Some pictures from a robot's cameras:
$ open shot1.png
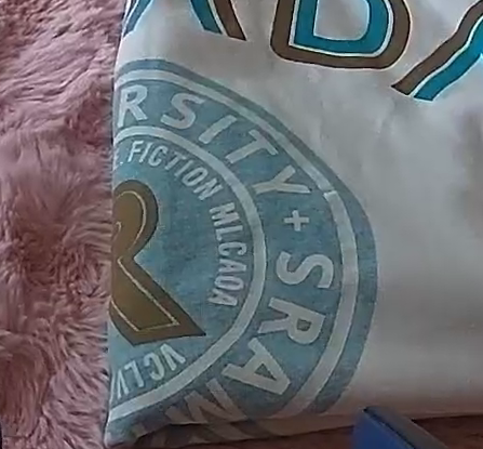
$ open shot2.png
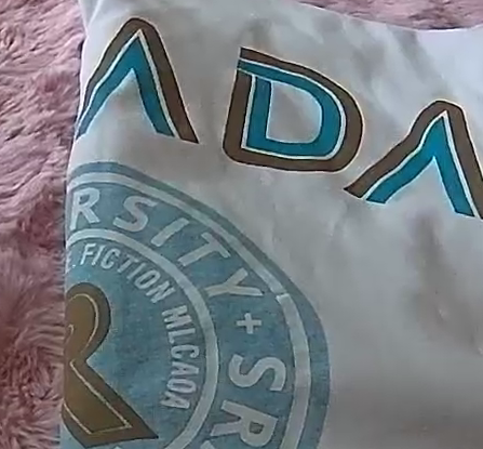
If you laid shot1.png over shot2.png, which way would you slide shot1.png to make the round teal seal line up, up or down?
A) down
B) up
A) down
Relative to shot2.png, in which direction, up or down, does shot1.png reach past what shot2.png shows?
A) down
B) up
A) down
